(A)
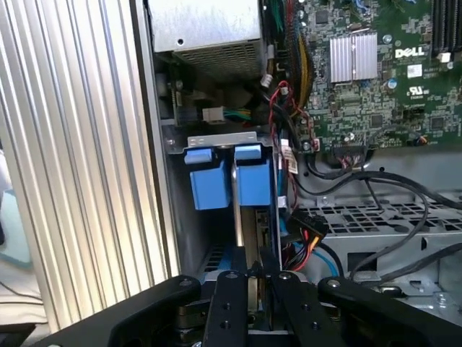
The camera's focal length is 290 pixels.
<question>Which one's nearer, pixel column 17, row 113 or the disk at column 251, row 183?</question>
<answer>I'd say the disk at column 251, row 183.</answer>
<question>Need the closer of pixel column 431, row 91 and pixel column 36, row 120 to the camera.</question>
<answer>Looks like pixel column 431, row 91.</answer>
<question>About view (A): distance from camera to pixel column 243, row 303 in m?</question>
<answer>Somewhere near 0.09 meters.</answer>
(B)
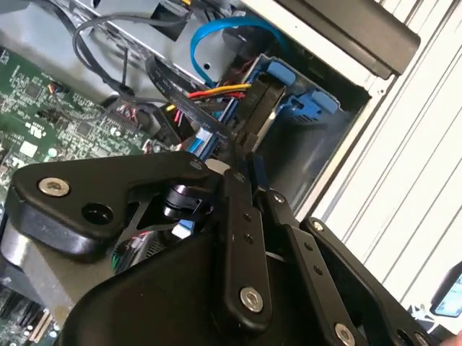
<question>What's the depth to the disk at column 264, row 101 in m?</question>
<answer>The disk at column 264, row 101 sits about 0.17 meters away.</answer>
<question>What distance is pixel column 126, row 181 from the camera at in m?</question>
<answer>Its depth is about 0.08 meters.</answer>
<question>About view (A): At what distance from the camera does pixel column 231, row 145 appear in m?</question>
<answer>Roughly 0.18 meters from the viewpoint.</answer>
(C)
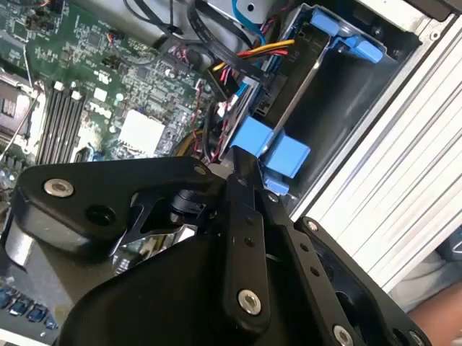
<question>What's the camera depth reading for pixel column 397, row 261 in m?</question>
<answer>Around 0.44 meters.</answer>
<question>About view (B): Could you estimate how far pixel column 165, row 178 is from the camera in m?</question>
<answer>Around 0.10 meters.</answer>
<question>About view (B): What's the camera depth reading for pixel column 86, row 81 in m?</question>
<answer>Approximately 0.29 meters.</answer>
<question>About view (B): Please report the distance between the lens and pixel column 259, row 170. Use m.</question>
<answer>I'd estimate 0.14 meters.</answer>
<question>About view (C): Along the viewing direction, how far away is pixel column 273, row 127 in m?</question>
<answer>That's 0.20 meters.</answer>
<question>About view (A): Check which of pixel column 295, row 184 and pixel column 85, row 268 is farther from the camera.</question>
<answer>Pixel column 85, row 268 sits farther back.</answer>
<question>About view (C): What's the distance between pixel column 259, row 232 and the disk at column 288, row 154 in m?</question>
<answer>Just about 0.12 meters.</answer>
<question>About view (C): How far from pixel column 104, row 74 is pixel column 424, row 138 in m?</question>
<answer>It's about 0.40 meters.</answer>
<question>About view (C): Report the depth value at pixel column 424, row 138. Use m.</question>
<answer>Somewhere near 0.36 meters.</answer>
